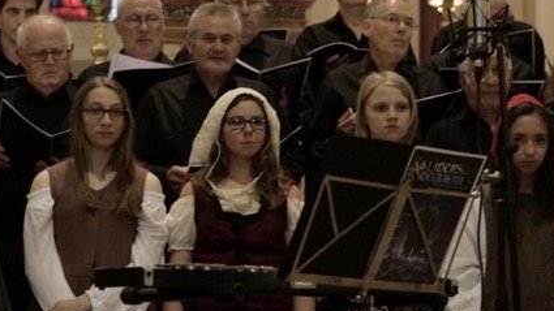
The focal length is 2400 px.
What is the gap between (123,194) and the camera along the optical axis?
7.66 m

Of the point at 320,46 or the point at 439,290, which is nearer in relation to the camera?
the point at 439,290

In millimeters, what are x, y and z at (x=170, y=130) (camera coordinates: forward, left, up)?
(8572, 382, 88)

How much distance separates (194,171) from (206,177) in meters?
0.20

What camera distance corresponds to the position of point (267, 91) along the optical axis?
868cm

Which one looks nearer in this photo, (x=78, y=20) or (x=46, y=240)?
(x=46, y=240)

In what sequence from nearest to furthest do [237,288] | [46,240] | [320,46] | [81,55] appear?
[237,288] < [46,240] < [320,46] < [81,55]

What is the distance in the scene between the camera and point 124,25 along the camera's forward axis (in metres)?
9.57

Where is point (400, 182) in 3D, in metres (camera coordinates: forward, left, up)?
(5.86, -0.30, -0.07)

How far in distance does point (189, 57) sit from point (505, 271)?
294cm

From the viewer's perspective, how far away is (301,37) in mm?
10690

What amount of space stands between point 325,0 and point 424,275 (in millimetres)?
9719

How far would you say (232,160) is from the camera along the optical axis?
7933mm

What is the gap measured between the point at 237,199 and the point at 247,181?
0.17 meters

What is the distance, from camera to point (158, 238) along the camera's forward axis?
301 inches

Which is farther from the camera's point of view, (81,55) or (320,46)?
(81,55)

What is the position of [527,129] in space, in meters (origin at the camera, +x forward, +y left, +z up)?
(7.91, -0.82, 0.09)

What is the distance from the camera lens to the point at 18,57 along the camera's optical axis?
9.28 m

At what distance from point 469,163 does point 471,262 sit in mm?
1527

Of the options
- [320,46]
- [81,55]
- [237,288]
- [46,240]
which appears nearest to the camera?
[237,288]

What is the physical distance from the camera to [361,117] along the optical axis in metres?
8.10

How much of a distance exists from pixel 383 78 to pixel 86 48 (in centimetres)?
798

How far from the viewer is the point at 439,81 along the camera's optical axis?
9.45m
